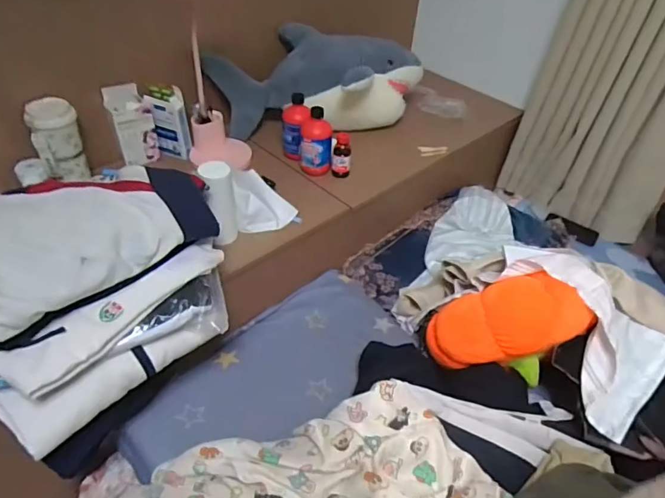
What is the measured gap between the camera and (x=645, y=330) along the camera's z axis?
2.803 ft

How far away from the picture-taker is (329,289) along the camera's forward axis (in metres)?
1.08

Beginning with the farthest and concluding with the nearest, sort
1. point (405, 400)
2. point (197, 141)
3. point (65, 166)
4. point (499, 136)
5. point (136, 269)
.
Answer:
point (499, 136) → point (197, 141) → point (65, 166) → point (405, 400) → point (136, 269)

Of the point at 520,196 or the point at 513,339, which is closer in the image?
the point at 513,339

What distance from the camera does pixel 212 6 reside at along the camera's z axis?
1116 millimetres

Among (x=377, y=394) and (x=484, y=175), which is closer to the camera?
(x=377, y=394)

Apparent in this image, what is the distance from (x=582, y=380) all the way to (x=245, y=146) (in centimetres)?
90.6

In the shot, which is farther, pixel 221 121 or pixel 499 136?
pixel 499 136

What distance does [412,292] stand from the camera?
967 mm

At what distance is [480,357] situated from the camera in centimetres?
81.0

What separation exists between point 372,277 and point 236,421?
44.9cm

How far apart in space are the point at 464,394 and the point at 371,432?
0.29 metres

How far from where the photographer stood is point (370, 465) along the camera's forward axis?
27.90 inches

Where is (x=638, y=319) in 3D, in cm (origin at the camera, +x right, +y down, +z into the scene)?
(58.7, 13.6, 85.9)

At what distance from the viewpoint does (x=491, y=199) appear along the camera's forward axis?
48.53 inches

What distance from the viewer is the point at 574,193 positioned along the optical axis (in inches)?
53.59

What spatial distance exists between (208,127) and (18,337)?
68.1 centimetres

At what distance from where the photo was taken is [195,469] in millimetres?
715

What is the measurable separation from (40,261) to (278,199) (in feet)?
1.53

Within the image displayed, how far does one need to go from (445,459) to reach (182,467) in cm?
41.3

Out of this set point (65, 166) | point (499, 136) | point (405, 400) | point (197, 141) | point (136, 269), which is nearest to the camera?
point (136, 269)

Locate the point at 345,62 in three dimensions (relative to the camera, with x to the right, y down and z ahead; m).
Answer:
(0.037, -0.490, 1.205)

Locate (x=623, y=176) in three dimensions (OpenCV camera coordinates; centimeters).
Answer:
(81.5, -20.2, 125.5)
